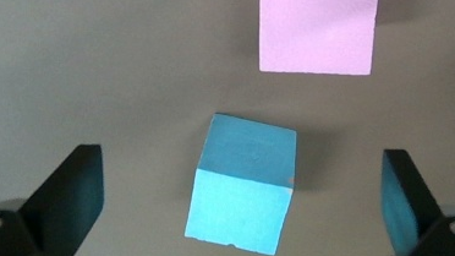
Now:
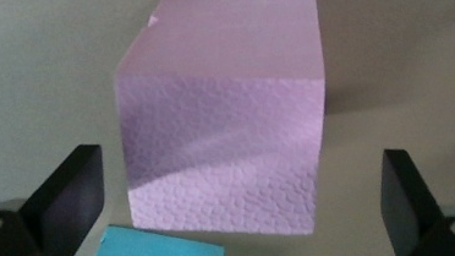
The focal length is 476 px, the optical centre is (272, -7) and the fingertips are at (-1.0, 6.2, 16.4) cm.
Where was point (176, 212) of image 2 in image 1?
[287, 58]
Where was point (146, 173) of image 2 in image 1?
[271, 30]
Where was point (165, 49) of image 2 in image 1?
out of view
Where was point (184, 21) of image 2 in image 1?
out of view
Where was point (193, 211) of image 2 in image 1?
[298, 57]
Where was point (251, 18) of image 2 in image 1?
out of view
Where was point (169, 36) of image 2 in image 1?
out of view
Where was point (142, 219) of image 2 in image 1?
[266, 64]
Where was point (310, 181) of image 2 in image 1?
[369, 35]
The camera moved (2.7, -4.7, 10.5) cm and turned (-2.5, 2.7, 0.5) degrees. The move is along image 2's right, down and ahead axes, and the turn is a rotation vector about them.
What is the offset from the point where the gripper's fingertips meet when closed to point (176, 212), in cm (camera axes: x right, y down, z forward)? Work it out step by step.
In image 1: (287, 58)
Lens distortion: small
Without the rotation = (287, 58) rotated by (2.5, -2.7, -0.5) degrees = (265, 37)
Parallax in y = 37 - 212 = -175 px
Pixels from centre = 37 - (-7) = 44 px
Depth = (focal length * move down - pixels from centre * move ahead) / parallax = (476 * (-4.7) - 44 * 10.5) / (-175) = (-2237.2 - 462) / (-175) = -2699.2 / (-175) = 15.4 cm
Right of the camera = (x - centre x) * depth / focal length = (176 - 272) * 15.4 / 476 = -3.1 cm
Down from the camera = (y - centre y) * depth / focal length = (212 - (-7)) * 15.4 / 476 = 7.1 cm
From the fingertips = (right, down, depth) - fingertips = (-3.1, 7.1, 15.4) - (-1.0, 6.2, 16.4) = (-2.1, 0.9, -1.0) cm
Between the fingers? maybe
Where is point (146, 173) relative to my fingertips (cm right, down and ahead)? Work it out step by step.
In image 1: (271, 30)
Lens distortion: small
Without the rotation = (271, 30) rotated by (2.5, -2.7, -0.5) degrees = (249, 9)
Parallax in y = 9 - 173 = -164 px
Pixels from centre = 9 - (-7) = 16 px
Depth = (focal length * move down - pixels from centre * move ahead) / parallax = (476 * (-4.7) - 16 * 10.5) / (-164) = (-2237.2 - 168) / (-164) = -2405.2 / (-164) = 14.7 cm
Right of the camera = (x - centre x) * depth / focal length = (146 - 272) * 14.7 / 476 = -3.9 cm
Down from the camera = (y - centre y) * depth / focal length = (173 - (-7)) * 14.7 / 476 = 5.6 cm
From the fingertips = (right, down, depth) - fingertips = (-3.9, 5.6, 14.7) - (-1.0, 6.2, 16.4) = (-2.9, -0.6, -1.7) cm
Between the fingers? maybe
